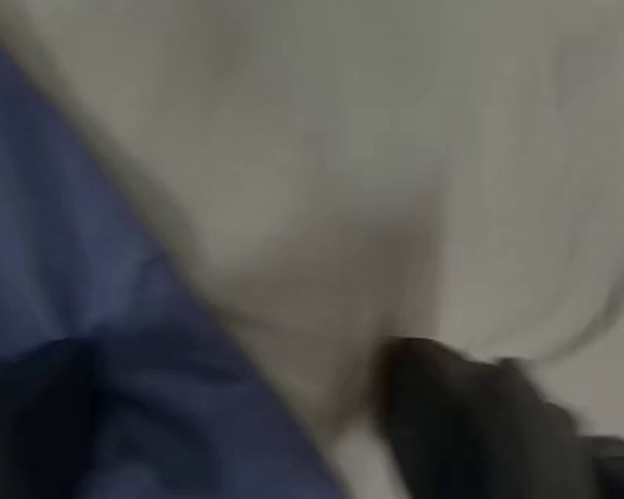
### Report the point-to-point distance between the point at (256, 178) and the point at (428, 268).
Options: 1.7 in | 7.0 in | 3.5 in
1.7 in

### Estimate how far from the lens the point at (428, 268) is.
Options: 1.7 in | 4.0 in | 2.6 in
4.0 in

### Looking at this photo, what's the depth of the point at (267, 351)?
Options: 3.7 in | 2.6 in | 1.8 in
3.7 in

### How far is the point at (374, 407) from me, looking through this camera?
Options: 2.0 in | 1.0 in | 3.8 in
3.8 in

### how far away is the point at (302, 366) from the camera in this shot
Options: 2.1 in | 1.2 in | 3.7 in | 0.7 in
3.7 in

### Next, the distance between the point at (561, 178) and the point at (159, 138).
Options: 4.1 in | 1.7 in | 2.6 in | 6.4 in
4.1 in

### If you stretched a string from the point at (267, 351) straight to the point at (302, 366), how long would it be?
0.3 in.

